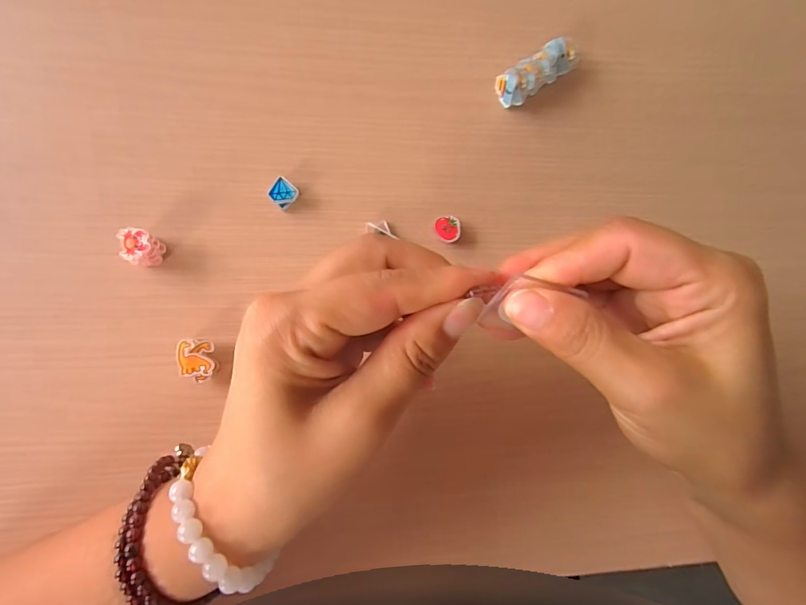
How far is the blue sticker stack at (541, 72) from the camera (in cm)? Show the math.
Edge pixels: (498, 99), (573, 48)
Physical size ≈ 5.0 cm
Apparent size = √((573 - 498)² + (99 - 48)²) = 91 px
Focal length ≈ 410 px
Depth = focal length · physical size / apparent size = 410 · 5.0 / 91 = 22.5 cm
